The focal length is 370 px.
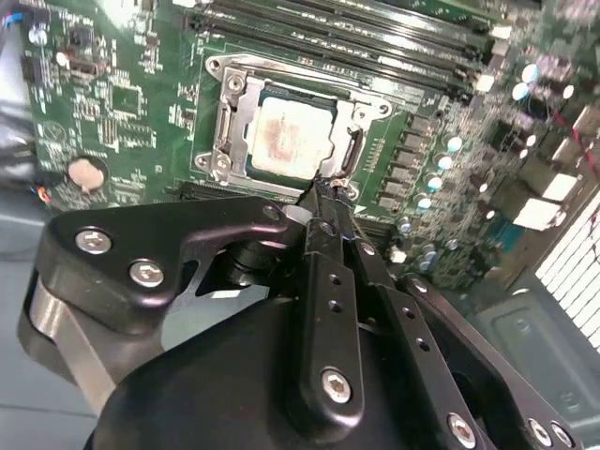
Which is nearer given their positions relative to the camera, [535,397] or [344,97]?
[535,397]

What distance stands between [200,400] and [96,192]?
0.214 m

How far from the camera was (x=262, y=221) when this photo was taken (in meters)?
0.105

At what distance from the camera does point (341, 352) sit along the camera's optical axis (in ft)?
0.228

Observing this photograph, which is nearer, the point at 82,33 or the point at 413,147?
the point at 82,33

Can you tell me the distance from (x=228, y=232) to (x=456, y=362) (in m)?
0.069

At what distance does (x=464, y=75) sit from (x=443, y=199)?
3.12 inches

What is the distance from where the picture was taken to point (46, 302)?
6.9cm

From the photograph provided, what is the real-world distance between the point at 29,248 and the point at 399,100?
9.08 inches

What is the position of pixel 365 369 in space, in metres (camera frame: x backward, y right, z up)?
(-0.077, 0.014, -0.031)

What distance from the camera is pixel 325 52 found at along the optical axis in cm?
18.8

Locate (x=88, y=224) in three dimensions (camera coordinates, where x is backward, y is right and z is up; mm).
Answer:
(-72, -41, 0)

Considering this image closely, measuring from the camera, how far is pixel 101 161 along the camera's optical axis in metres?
0.221

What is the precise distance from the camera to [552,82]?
0.199m

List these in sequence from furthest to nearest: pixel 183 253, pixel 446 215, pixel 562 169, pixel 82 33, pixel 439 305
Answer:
1. pixel 446 215
2. pixel 562 169
3. pixel 82 33
4. pixel 439 305
5. pixel 183 253

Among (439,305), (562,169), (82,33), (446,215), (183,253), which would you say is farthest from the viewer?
(446,215)

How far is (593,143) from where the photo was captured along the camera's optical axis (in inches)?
7.93

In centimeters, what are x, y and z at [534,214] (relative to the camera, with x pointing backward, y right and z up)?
(-21.2, 13.6, 0.5)

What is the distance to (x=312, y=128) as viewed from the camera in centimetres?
20.4

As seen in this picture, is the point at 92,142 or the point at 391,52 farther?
the point at 92,142

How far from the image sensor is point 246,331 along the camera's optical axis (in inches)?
2.87

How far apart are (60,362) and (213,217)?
45 mm

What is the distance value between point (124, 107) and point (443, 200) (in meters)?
0.199
